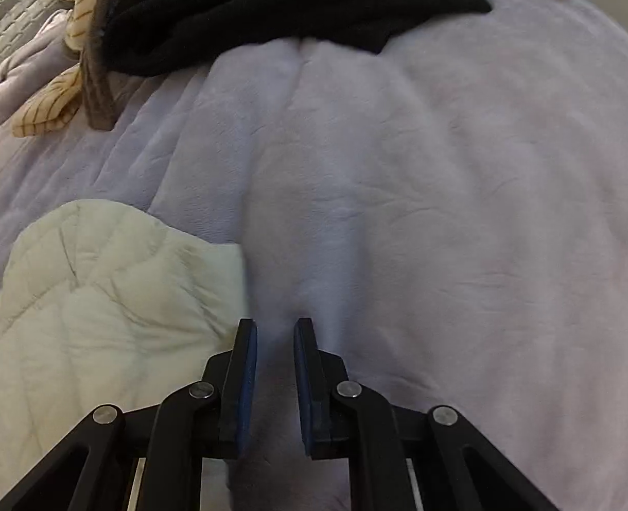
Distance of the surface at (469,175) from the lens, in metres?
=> 0.142 metres
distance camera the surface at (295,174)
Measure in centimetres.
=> 15.9 centimetres
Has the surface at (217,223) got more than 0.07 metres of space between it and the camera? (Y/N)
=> Y
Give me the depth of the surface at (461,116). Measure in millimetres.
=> 161 millimetres
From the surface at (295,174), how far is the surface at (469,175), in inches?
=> 3.5 inches
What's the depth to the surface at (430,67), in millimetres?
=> 187 millimetres
